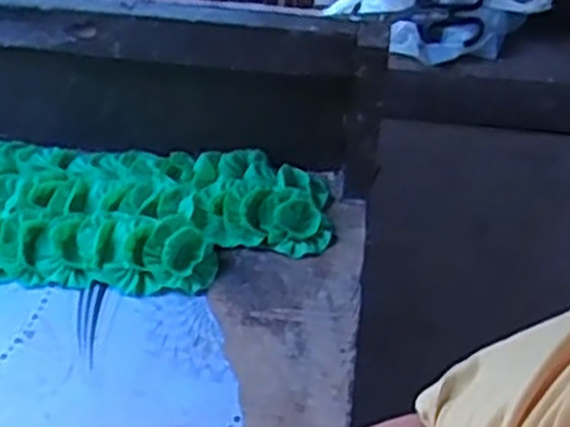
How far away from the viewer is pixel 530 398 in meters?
0.307

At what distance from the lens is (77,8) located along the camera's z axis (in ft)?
2.476

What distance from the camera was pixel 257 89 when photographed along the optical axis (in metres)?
0.794

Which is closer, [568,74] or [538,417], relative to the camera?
[538,417]

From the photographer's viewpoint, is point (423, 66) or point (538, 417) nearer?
point (538, 417)

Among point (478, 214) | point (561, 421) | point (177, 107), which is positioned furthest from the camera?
point (478, 214)

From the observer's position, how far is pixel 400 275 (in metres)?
1.038

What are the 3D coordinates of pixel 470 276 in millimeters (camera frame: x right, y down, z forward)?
(229, 79, 1012)

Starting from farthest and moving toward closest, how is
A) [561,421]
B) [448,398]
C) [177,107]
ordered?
[177,107] → [448,398] → [561,421]

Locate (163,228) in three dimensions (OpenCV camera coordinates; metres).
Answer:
(-0.113, 0.014, 0.766)

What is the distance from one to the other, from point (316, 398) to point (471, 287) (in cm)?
41.5

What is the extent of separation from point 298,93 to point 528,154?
10.40 inches

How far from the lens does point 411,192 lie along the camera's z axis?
0.939 m

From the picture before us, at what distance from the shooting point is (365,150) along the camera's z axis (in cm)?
81.2

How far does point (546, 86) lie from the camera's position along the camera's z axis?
0.816 metres

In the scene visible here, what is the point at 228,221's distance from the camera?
788mm

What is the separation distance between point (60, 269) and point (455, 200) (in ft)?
1.454

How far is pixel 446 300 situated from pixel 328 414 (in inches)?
17.46

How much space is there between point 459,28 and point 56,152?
1.407ft

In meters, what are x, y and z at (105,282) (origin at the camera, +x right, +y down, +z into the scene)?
(-0.165, 0.063, 0.754)

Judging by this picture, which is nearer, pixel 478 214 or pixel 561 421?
pixel 561 421

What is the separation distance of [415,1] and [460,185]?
206 mm

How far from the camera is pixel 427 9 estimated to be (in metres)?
0.859
